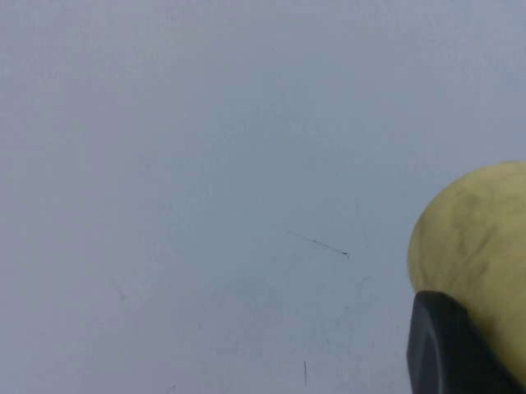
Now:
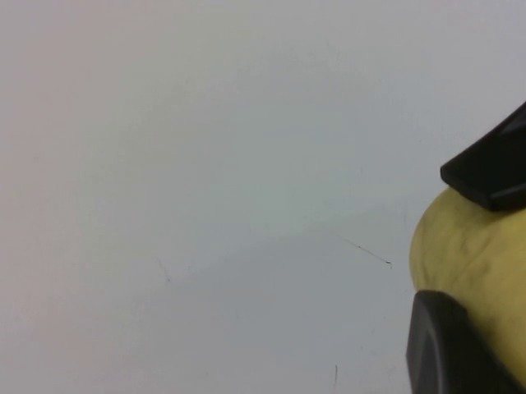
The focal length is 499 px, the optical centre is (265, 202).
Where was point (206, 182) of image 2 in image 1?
[152, 194]
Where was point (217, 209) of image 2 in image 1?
[166, 221]
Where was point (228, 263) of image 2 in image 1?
[184, 273]
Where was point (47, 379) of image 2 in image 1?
out of view
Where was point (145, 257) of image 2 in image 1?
[96, 277]
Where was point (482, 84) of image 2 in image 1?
[415, 71]
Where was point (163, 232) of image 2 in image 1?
[113, 250]
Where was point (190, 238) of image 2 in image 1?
[141, 253]
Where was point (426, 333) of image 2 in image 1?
on the gripper
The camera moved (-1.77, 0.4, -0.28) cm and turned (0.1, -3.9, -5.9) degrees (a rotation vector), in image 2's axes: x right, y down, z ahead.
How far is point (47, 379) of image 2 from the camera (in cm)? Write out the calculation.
Match in image 1: out of view, so can't triangulate
Estimated depth ~ 51.6 cm
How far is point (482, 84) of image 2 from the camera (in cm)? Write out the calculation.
Match in image 1: (415, 71)
Lens distortion: small
With the camera's turn undone = (415, 71) rotated by (-0.1, 3.9, 5.9) degrees = (466, 87)
Disparity in x = 466 - 482 = -16 px
Pixels from centre = 466 - 265 = 201 px
Depth = (focal length * move right - pixels from centre * move ahead) / disparity = (499 * (-1.77) - 201 * (-0.28)) / (-16) = (-883.23 - (-56.28)) / (-16) = -826.95 / (-16) = 51.7 cm
